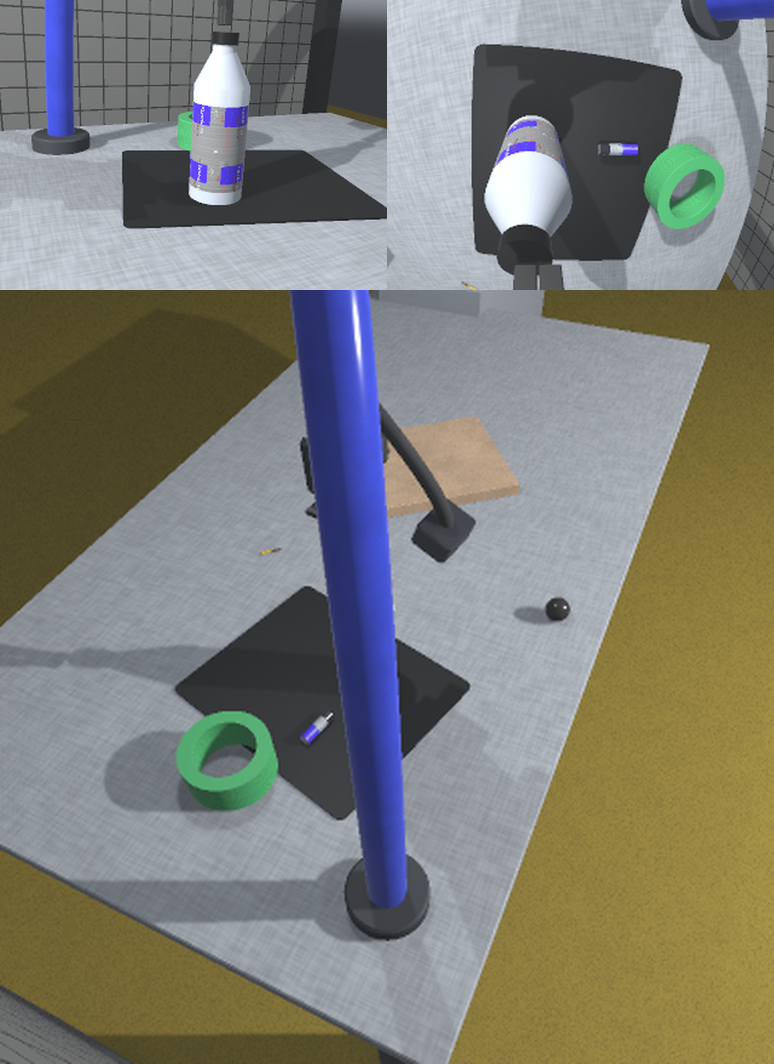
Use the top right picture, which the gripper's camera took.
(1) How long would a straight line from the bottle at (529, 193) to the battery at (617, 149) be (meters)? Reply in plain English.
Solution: They're about 0.177m apart.
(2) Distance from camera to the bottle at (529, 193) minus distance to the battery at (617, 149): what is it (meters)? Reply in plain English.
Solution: Something like -0.157m.
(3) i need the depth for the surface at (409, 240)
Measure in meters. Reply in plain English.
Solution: Roughly 0.324m.
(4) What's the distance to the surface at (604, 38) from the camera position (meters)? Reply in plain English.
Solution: Around 0.271m.
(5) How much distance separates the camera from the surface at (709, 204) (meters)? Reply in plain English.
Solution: I'd estimate 0.320m.
